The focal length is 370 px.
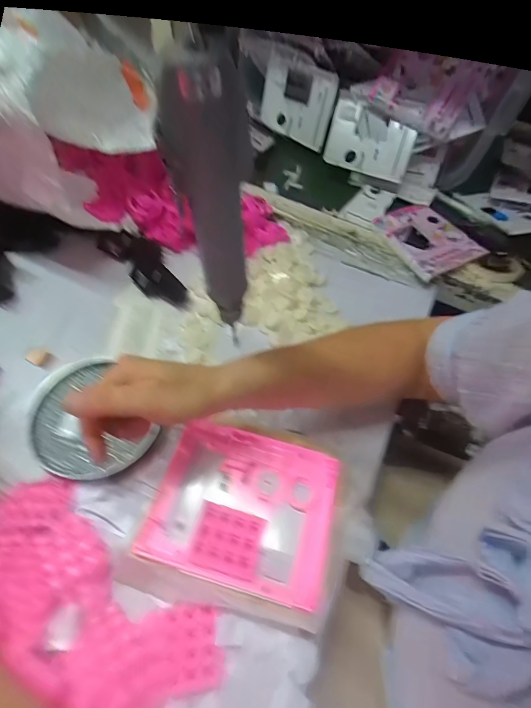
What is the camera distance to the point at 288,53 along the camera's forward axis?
61.7 cm

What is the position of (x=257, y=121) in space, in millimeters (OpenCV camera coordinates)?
(-16, -452, 718)

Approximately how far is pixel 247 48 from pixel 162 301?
511 mm

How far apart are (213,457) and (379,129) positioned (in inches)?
25.70

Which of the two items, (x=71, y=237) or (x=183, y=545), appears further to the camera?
(x=71, y=237)

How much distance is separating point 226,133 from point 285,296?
330 mm

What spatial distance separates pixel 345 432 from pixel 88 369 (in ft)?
1.028

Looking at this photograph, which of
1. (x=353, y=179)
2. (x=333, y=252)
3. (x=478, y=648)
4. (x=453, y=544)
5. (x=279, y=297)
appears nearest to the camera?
(x=478, y=648)

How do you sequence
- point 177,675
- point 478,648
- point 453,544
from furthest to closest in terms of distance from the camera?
1. point 177,675
2. point 453,544
3. point 478,648

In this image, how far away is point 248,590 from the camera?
31.6 centimetres

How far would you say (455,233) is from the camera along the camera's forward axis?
592 mm

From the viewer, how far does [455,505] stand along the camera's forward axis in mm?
298

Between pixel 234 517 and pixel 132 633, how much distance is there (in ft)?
0.397

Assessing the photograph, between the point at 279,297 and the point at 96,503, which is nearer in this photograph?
the point at 96,503

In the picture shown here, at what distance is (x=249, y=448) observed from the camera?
1.250 ft

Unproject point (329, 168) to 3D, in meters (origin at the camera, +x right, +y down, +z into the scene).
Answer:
(0.120, -0.346, 0.688)

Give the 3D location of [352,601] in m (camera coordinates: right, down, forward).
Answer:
(0.093, 0.264, 0.394)

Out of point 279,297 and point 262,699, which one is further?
point 279,297

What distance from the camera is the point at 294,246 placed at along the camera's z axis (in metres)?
0.583

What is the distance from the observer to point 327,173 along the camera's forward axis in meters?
0.702

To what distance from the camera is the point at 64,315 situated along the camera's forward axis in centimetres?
51.5

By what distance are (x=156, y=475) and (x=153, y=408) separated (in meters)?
0.155

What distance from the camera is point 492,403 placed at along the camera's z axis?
0.962 ft
